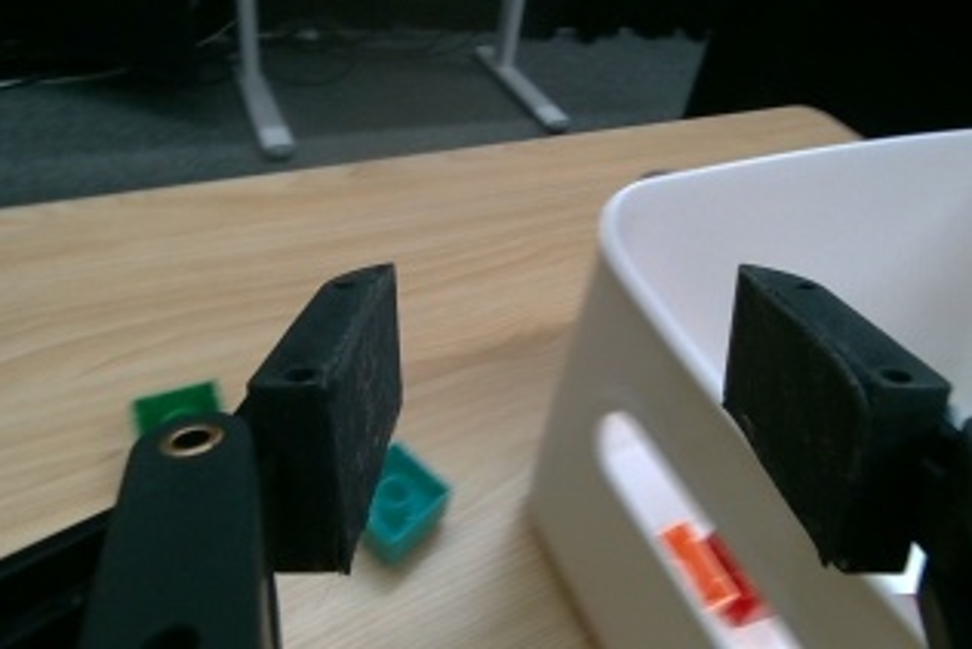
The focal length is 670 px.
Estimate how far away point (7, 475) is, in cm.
25.2
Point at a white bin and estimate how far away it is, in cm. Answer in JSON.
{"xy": [933, 222], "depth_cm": 31.2}
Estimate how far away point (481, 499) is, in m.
0.280
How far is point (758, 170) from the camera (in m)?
0.230
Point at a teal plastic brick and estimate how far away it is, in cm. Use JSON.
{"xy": [413, 493], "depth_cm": 25.9}
